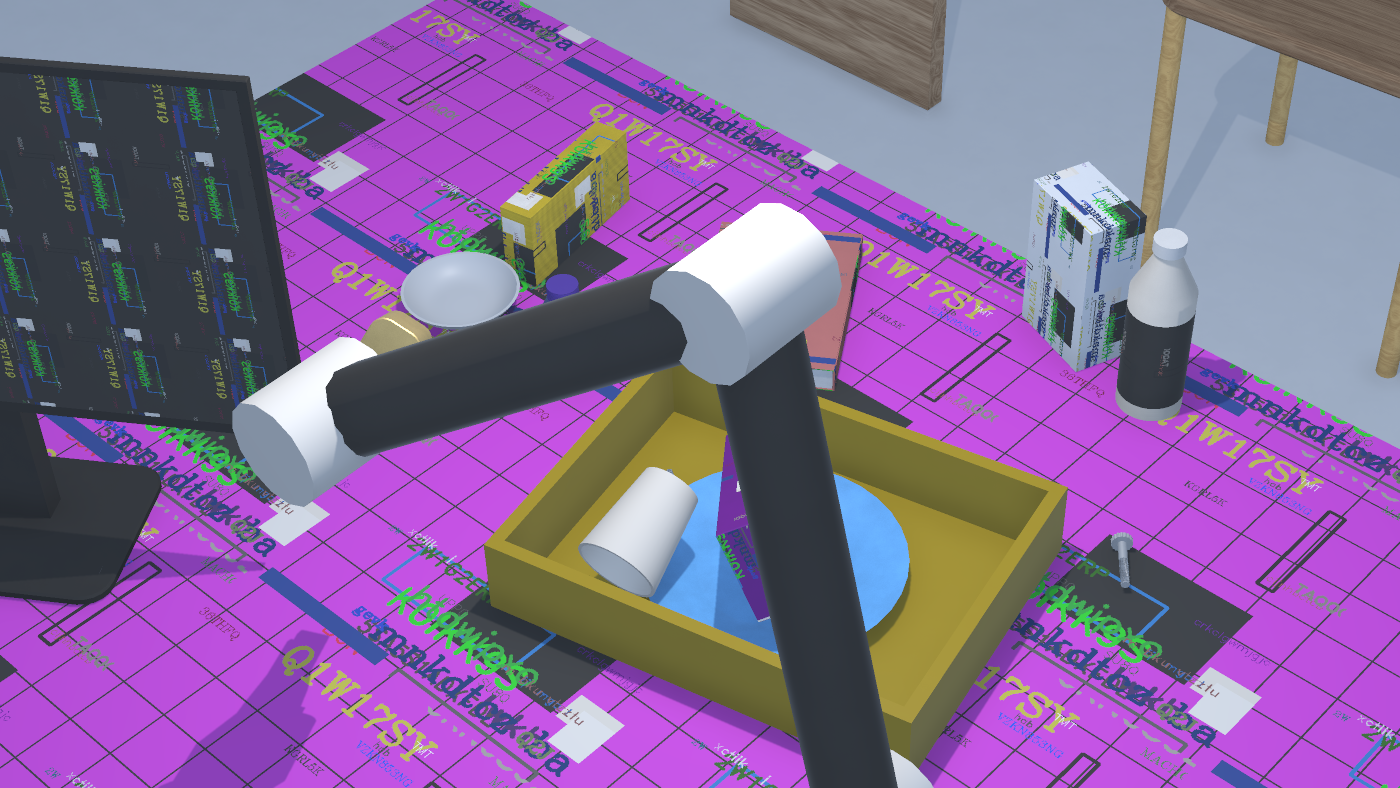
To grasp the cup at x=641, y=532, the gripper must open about 0.2 ft.
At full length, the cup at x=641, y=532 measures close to 0.4 ft.
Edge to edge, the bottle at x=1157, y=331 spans 0.2 ft.
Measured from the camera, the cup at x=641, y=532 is 6.4 ft away.
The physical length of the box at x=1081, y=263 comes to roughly 0.6 ft.
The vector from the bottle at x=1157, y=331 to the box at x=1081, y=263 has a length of 0.3 ft.
